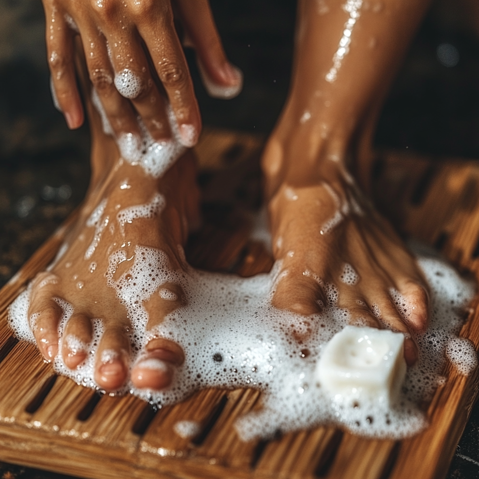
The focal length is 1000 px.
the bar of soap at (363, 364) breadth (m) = 0.055
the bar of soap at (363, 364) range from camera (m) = 0.619
